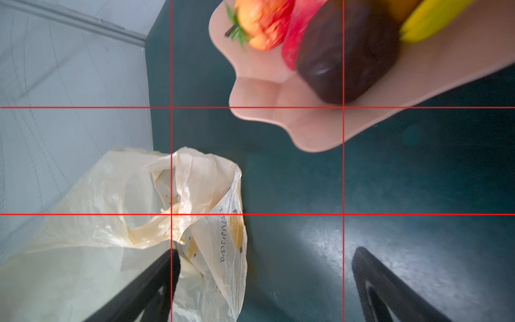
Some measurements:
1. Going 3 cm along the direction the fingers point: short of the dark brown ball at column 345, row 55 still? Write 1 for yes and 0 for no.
1
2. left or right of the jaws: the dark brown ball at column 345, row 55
right
